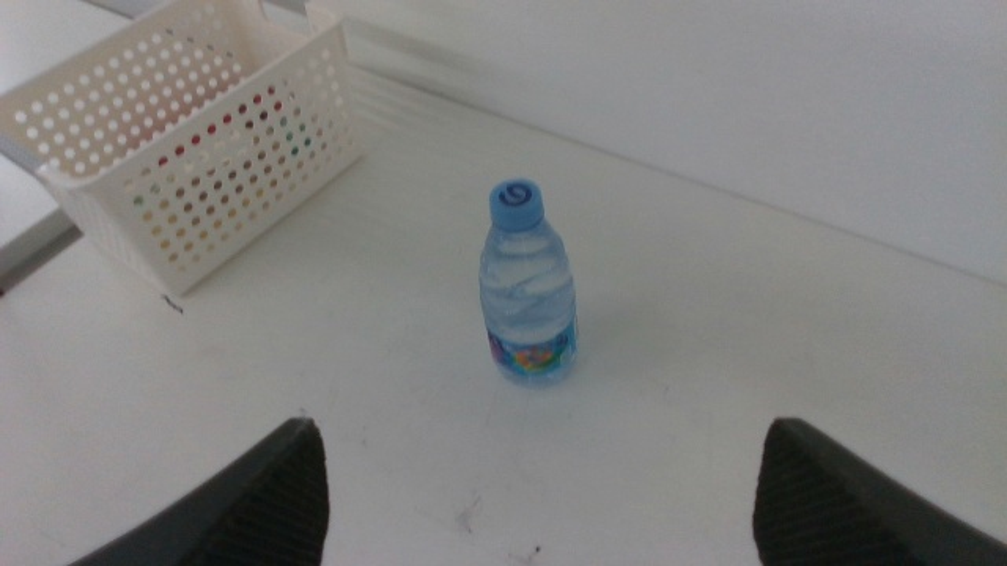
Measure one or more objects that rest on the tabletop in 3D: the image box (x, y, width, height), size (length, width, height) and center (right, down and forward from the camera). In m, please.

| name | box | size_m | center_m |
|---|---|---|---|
| blue plastic water bottle | [480, 179, 97, 208] | [0.055, 0.038, 0.179] | [0.017, 0.018, 0.467] |

